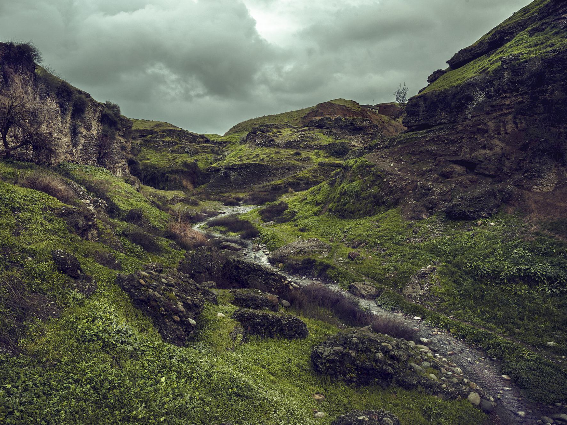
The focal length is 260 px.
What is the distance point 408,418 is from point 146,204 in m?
24.0

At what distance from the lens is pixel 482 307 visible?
38.8 ft

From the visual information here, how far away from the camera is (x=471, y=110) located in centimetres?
2287

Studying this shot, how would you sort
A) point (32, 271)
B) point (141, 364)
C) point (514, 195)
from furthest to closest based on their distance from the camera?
point (514, 195), point (32, 271), point (141, 364)

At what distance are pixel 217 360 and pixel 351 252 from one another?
14.0 m

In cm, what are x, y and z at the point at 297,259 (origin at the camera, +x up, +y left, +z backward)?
(-342, -97, -1938)

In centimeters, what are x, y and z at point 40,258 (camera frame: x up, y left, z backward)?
(-133, 712, -746)

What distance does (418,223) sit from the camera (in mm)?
19539

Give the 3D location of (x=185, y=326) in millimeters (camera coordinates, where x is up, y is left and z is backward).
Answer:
(-3456, 2967, -7890)

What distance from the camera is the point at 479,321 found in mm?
11250

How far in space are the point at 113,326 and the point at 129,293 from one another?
1708mm

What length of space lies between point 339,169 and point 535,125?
57.8ft

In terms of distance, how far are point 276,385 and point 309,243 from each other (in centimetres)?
1506

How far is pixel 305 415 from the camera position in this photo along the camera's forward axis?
594 centimetres

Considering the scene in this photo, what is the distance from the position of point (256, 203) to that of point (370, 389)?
3756 centimetres

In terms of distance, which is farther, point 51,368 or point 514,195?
point 514,195

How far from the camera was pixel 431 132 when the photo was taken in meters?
25.1

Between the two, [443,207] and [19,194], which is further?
[443,207]

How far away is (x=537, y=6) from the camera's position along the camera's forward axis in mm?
23475

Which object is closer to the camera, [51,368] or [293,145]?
[51,368]

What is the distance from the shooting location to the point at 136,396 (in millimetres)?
5010

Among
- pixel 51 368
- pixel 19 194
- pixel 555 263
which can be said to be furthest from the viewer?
pixel 555 263

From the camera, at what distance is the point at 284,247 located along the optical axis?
21505 millimetres
